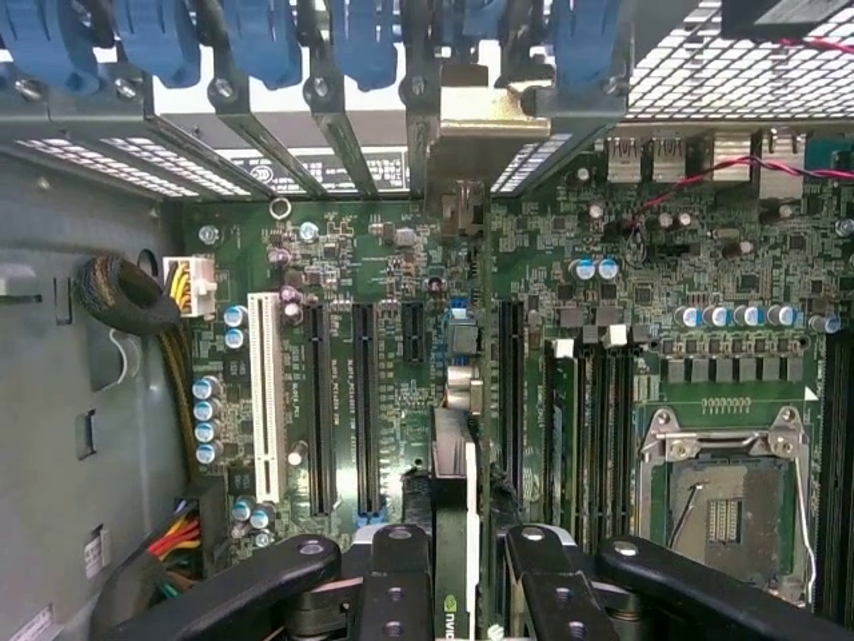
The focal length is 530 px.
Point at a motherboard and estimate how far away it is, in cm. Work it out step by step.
Position in the image: (627, 347)
Endpoints: (196, 404), (825, 365)
Span in the image = √((825 - 196)² + (404 - 365)²) = 630 px
Real span ≈ 27.0 cm
Distance from the camera = focal length · real span / span in the image = 530 · 27.0 / 630 = 22.7 cm
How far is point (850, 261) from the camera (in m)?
0.224
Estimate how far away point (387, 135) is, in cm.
13.3
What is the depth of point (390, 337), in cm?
22.2
